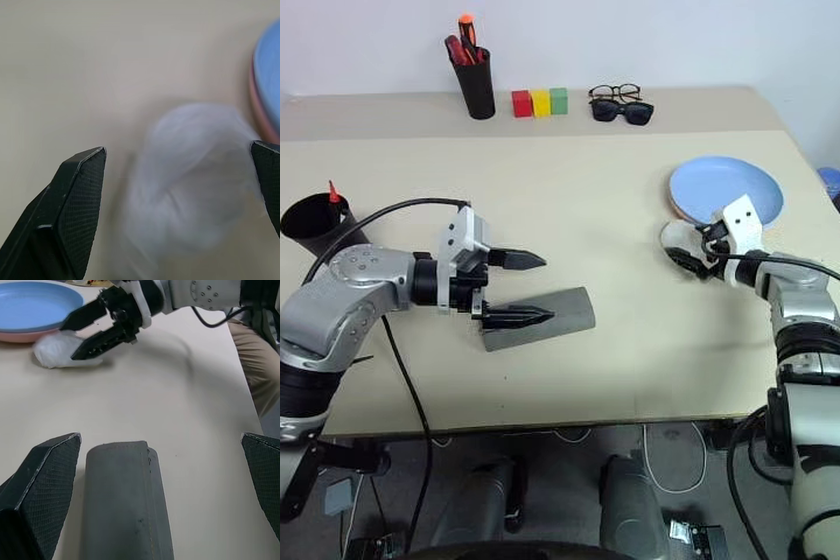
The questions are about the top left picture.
Estimate the camera's range to the spot at column 203, row 130.
[A] 40.8 cm [B] 79.8 cm [C] 10.6 cm [D] 20.8 cm
C
How far off is the spot at column 148, row 237 from whoever took this picture?
[A] 5.8 cm [B] 9.0 cm [C] 14.1 cm
B
What's the distance from my viewpoint to the spot at column 192, row 242?
[A] 9.1 cm [B] 14.8 cm [C] 24.1 cm [D] 39.2 cm
A
Please report the distance between the lens and the spot at column 271, row 119.
[A] 2.8 cm [B] 6.1 cm [C] 1.3 cm [D] 13.1 cm
D
